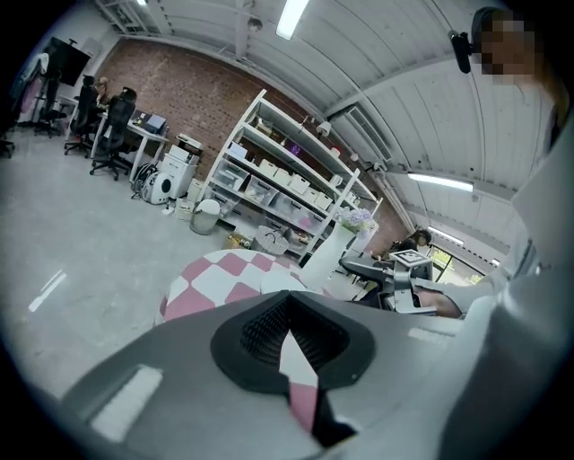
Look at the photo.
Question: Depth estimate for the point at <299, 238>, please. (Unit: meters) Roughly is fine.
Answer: 2.10m.

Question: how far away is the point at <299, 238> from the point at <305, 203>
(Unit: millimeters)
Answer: 836mm.

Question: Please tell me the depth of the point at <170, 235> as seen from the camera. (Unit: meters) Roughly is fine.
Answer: 1.11m.

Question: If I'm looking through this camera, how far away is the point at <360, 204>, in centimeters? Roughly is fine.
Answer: 311cm.

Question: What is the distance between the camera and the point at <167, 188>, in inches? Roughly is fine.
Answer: 53in.

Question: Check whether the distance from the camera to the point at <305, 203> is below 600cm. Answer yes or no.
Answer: Yes.

